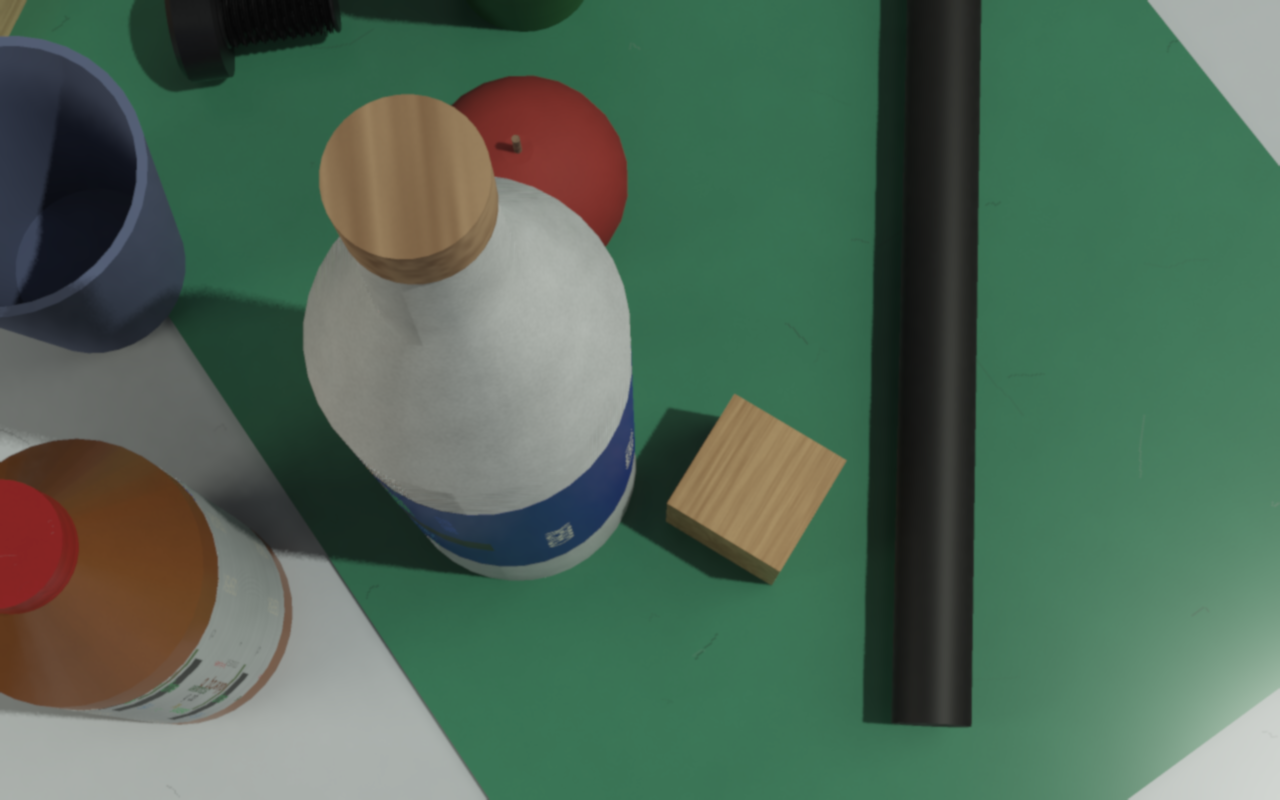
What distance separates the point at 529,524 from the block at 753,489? Approx. 4.2 inches.
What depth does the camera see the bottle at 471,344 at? Approx. 15.6 inches.
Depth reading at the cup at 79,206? Approx. 25.4 inches.
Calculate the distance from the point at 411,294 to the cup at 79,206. Approx. 12.7 inches.
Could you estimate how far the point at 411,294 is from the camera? Approx. 14.1 inches.
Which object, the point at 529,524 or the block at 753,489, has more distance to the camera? The block at 753,489.
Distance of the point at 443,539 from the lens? Approx. 21.7 inches.
